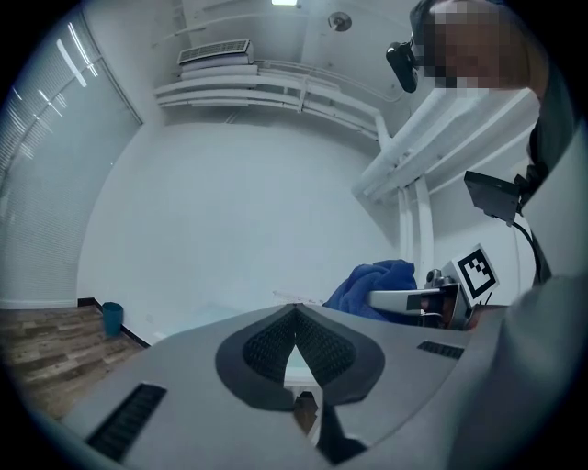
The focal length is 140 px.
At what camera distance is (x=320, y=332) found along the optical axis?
7.3 cm

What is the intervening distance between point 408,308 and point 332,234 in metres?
1.058

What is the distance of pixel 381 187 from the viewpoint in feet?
3.655

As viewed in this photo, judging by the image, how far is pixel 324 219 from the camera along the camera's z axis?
1183mm

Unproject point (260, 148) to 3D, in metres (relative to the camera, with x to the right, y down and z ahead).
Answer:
(-0.343, -0.909, 1.275)

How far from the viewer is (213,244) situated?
1.012m

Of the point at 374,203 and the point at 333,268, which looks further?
the point at 374,203

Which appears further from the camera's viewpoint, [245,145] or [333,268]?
[245,145]

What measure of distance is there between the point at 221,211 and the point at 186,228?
34.1 centimetres

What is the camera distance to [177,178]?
1.092 meters

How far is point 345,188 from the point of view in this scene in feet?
4.246

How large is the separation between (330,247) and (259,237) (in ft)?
1.920

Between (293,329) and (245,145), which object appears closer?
(293,329)

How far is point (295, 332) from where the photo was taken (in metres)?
0.096

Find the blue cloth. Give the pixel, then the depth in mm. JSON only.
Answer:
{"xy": [372, 285], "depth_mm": 179}

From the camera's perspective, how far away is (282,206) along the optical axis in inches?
45.58

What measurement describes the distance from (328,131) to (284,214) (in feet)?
4.209

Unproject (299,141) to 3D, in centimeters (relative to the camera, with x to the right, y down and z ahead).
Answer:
(6.0, -104.1, 135.9)
